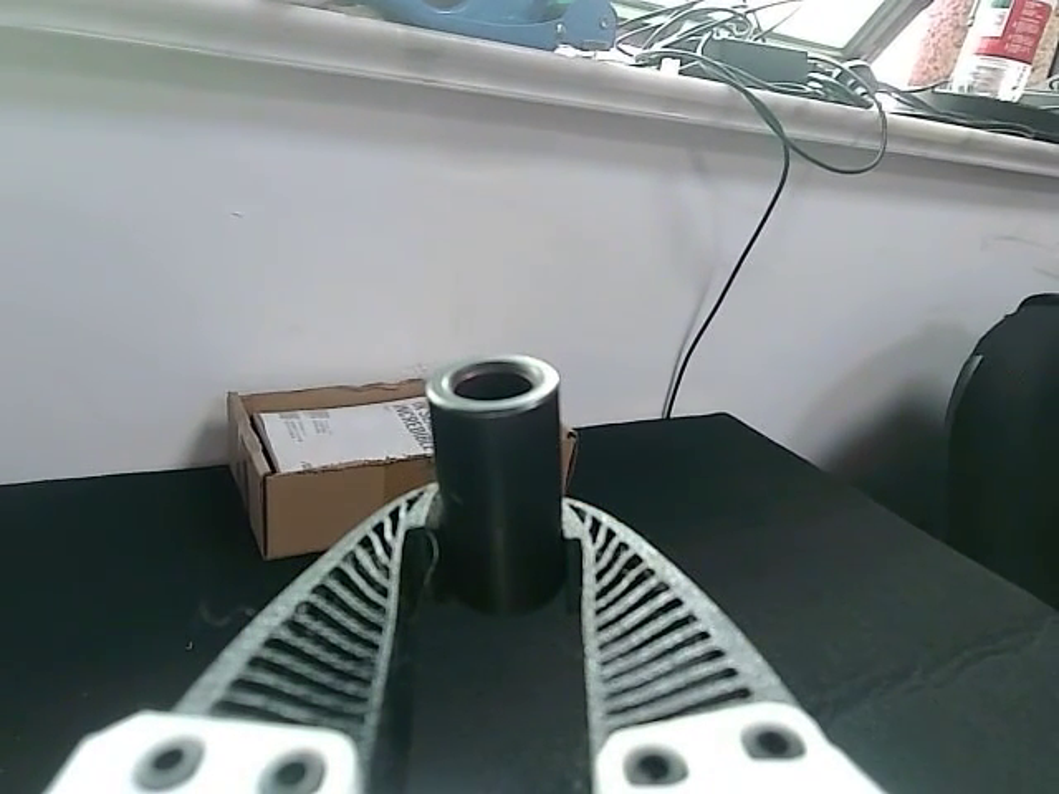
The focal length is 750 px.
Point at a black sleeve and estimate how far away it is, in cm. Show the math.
Pixel: (493, 473)
Endpoints: (492, 360), (501, 613)
Size in pixels = √((501 − 492)² + (613 − 360)²) = 253 px
Physical size ≈ 4.2 cm
Depth = focal length × physical size / size in pixels = 750 × 4.2 / 253 = 12.5 cm
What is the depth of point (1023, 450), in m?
0.636
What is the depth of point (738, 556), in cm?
45.4
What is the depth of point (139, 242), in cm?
41.4
